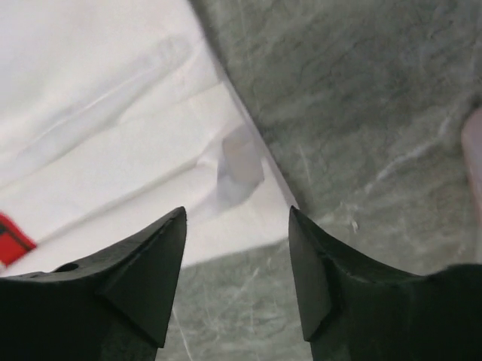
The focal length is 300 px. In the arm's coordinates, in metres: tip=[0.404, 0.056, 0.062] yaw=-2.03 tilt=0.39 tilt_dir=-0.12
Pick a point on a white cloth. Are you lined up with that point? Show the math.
White cloth: at (126, 127)
Spot straight below the gripper: (248, 174)
Error right in the picture: about -0.082 m
Error up in the picture: about 0.025 m
Picture right, in the arm's axes = (cos(yaw), sin(yaw)) = (cos(-2.03), sin(-2.03)) = (-0.443, -0.896)
Picture up, in the arm's axes = (-sin(yaw), cos(yaw)) = (0.896, -0.443)
Move = error right * picture right + error up * picture up = -0.082 * (-0.443, -0.896) + 0.025 * (0.896, -0.443) = (0.059, 0.062) m
Goal = tip + move = (0.404, 0.056) + (0.059, 0.062) = (0.463, 0.118) m
Length of the move = sqrt(0.059^2 + 0.062^2) = 0.086 m
Lined up (within 0.02 m)? 0.086 >= 0.02, so no
